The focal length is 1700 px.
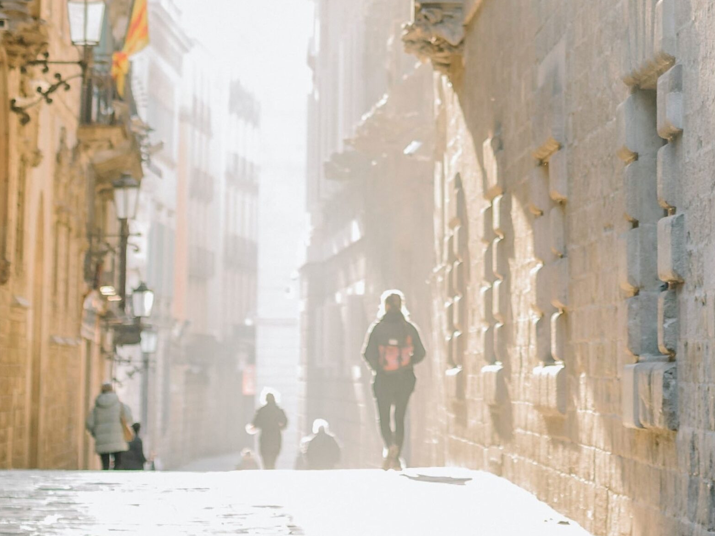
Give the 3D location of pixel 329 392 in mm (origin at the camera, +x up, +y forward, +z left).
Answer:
(-3061, 41914, 697)

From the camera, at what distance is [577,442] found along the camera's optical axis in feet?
33.0

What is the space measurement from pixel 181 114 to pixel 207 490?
41614 mm

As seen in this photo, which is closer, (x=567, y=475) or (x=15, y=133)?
(x=567, y=475)

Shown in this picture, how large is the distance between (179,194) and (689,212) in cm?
4610

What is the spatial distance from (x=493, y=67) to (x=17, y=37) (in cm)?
544

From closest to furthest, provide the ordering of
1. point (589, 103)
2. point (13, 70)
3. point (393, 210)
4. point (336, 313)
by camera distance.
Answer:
point (589, 103), point (13, 70), point (393, 210), point (336, 313)

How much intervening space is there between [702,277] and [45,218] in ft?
53.4

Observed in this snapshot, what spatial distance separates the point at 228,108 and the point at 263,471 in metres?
50.3

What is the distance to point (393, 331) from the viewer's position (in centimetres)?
1610

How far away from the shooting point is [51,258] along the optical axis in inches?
912

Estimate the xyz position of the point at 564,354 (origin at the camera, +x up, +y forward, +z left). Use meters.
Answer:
(-0.55, 10.63, -1.30)

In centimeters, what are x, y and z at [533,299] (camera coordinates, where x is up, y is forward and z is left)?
(-22, 1154, -119)

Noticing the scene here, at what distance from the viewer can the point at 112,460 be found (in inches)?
844

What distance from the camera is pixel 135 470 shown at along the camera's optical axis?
2263 centimetres

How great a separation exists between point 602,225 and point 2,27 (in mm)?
8406

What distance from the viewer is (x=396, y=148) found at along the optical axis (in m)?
30.8

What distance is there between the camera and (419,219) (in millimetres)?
30143

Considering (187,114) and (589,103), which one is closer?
(589,103)

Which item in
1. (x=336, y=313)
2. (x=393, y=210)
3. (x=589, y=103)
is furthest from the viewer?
(x=336, y=313)

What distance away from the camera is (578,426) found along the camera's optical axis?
32.9 feet

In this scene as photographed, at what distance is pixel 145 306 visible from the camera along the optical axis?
1188 inches

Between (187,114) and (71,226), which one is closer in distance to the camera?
(71,226)
